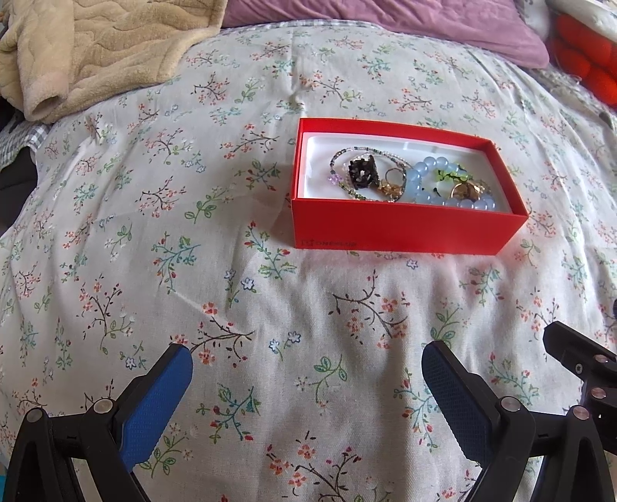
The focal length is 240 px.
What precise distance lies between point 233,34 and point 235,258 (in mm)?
475

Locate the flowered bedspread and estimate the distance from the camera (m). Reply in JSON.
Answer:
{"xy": [269, 192], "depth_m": 0.245}

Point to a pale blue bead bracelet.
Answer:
(422, 181)

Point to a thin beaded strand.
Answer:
(339, 154)

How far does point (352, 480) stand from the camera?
0.434 ft

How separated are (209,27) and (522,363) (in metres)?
0.74

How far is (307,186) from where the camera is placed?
199 millimetres

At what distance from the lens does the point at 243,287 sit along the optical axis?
196 mm

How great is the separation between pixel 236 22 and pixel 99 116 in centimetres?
36.3

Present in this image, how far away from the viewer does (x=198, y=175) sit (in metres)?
0.26

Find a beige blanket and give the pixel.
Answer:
[96, 50]

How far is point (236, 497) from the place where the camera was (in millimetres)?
124

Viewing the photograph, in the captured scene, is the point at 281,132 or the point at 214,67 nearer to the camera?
the point at 281,132

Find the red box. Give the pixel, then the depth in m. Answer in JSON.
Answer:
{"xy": [405, 228], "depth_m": 0.190}

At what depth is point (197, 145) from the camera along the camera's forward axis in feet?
0.92

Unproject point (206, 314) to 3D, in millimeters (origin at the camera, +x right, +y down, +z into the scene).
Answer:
(-73, 39, 189)

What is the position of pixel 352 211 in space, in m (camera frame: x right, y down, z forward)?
(0.028, -0.031, 0.179)

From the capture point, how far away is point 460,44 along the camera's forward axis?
0.42 m

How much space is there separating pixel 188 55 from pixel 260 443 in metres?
0.55

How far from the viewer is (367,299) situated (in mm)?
193

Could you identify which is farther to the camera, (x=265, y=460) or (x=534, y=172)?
(x=534, y=172)

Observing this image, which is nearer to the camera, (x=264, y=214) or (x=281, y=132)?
(x=264, y=214)
